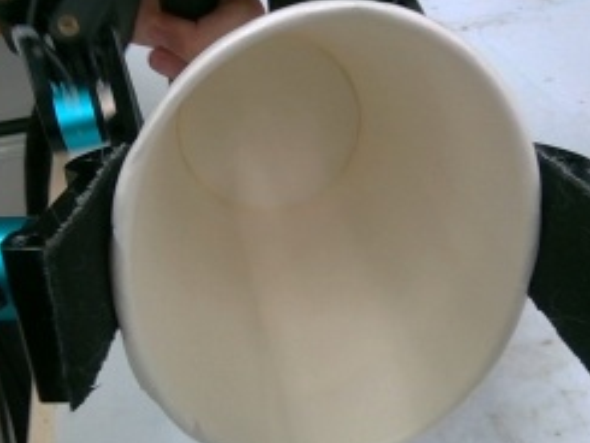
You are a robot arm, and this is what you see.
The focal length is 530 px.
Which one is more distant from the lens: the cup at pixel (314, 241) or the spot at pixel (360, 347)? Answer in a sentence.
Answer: In terms of distance to the camera, between the cup at pixel (314, 241) and the spot at pixel (360, 347) the larger belongs to the cup at pixel (314, 241).
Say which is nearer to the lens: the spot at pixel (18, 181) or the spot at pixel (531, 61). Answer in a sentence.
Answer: For the spot at pixel (18, 181) versus the spot at pixel (531, 61), closer to the camera is the spot at pixel (531, 61).
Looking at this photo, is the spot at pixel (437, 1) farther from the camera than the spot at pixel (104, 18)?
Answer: Yes.
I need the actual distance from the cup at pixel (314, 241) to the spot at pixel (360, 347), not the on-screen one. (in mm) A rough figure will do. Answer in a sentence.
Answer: The cup at pixel (314, 241) and the spot at pixel (360, 347) sit about 33 mm from each other.
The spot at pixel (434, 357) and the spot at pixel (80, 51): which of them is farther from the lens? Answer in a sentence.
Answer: Between the spot at pixel (434, 357) and the spot at pixel (80, 51), the one lying at greater depth is the spot at pixel (80, 51).
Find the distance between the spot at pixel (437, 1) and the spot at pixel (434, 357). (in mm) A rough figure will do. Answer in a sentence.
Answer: The distance separating the spot at pixel (437, 1) and the spot at pixel (434, 357) is roughly 399 mm.
